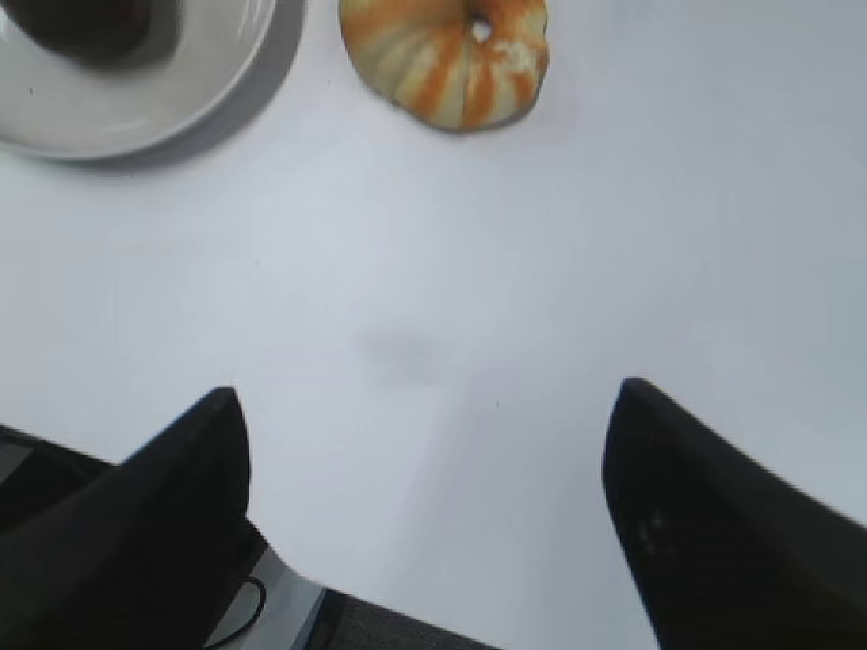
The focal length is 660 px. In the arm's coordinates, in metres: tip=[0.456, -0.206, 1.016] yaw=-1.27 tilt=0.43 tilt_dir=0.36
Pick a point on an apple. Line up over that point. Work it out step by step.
Apple: at (90, 29)
Going straight down, the gripper lands at: (433, 350)
Gap right in the image ≈ -0.152 m
Gap up in the image ≈ 0.148 m
Image right, in the arm's axes = (cos(yaw), sin(yaw)) = (cos(-1.27), sin(-1.27)) = (0.296, -0.955)
Image up, in the arm's axes = (-sin(yaw), cos(yaw)) = (0.955, 0.296)
Move = gap right × image right + gap up × image up = -0.152 × (0.296, -0.955) + 0.148 × (0.955, 0.296) = (0.096, 0.189) m
Goal = tip + move = (0.456, -0.206) + (0.096, 0.189) = (0.552, -0.017) m
Length of the move = √(0.096² + 0.189²) = 0.212 m
Lined up before the move (within 0.02 m)? 0.212 ≥ 0.02, so no
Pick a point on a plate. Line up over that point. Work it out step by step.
Plate: at (161, 95)
Going straight down, the gripper lands at: (433, 350)
Gap right in the image ≈ -0.133 m
Gap up in the image ≈ 0.128 m
Image right, in the arm's axes = (cos(yaw), sin(yaw)) = (cos(-1.27), sin(-1.27)) = (0.296, -0.955)
Image up, in the arm's axes = (-sin(yaw), cos(yaw)) = (0.955, 0.296)
Move = gap right × image right + gap up × image up = -0.133 × (0.296, -0.955) + 0.128 × (0.955, 0.296) = (0.083, 0.165) m
Goal = tip + move = (0.456, -0.206) + (0.083, 0.165) = (0.539, -0.041) m
Length of the move = √(0.083² + 0.165²) = 0.185 m
Lined up before the move (within 0.02 m)? 0.185 ≥ 0.02, so no
